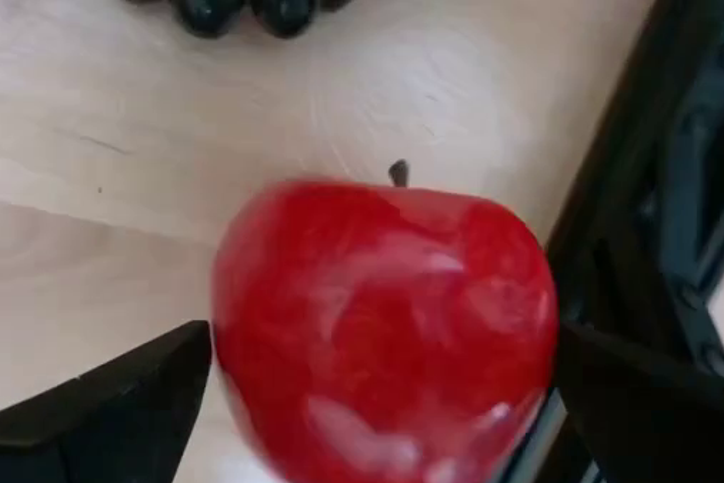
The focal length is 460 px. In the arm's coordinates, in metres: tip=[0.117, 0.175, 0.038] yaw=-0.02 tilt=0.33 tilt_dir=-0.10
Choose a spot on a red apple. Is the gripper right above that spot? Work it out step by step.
Red apple: pixel (390, 342)
Going straight down, the gripper lands at: (378, 337)
Error right in the picture: about -0.007 m (as if seen from straight overhead; perspective puts the point's pixel right of the landing spot)
Error up in the picture: about 0.012 m
Picture right, in the arm's axes = (cos(yaw), sin(yaw)) = (cos(-0.02), sin(-0.02)) = (1.000, -0.020)
Picture up, in the arm's axes = (-sin(yaw), cos(yaw)) = (0.020, 1.000)
Move = error right * picture right + error up * picture up = -0.007 * (1.000, -0.020) + 0.012 * (0.020, 1.000) = (-0.007, 0.012) m
Target = tip + move = (0.117, 0.175) + (-0.007, 0.012) = (0.110, 0.187) m
Length of the move = sqrt((-0.007)^2 + 0.012^2) = 0.014 m
Lined up (within 0.02 m)? 0.014 < 0.02, so yes
